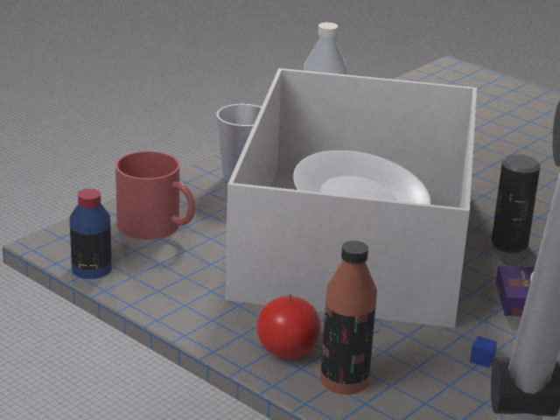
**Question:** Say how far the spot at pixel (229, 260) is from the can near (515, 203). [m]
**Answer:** 0.42 meters.

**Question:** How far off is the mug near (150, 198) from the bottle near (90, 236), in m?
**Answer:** 0.13 meters.

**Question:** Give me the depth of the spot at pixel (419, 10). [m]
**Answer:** 4.73 meters.

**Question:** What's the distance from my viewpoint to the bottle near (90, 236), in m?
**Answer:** 1.66 meters.

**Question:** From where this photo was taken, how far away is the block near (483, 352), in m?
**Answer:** 1.54 meters.

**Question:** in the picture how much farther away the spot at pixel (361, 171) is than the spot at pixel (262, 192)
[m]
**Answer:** 0.25 meters.

